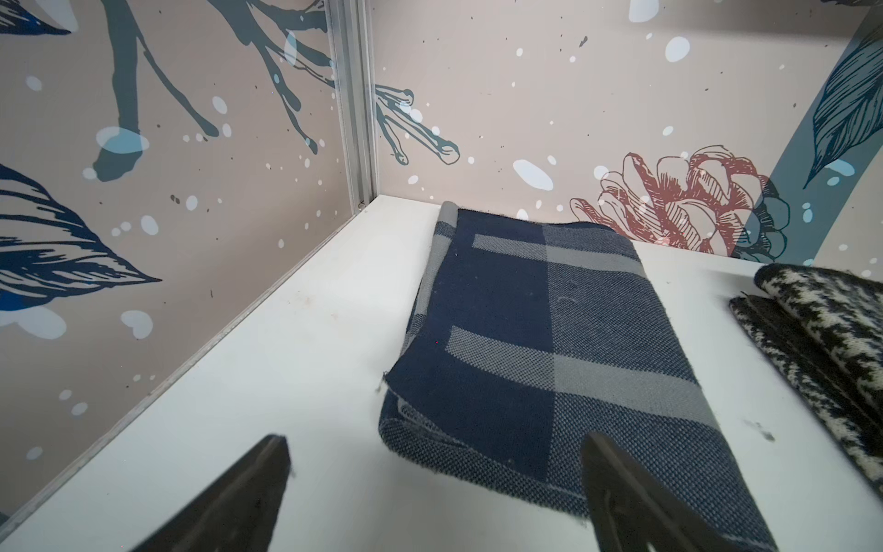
Estimate how much forward motion is left before the fingertips come level with the blue cloth at (544,355). Measure in cm.
11.8 centimeters
What lateral offset do the fingertips have to make up to be aligned with the blue cloth at (544,355)? Measure in cm.
right: 8.1 centimeters
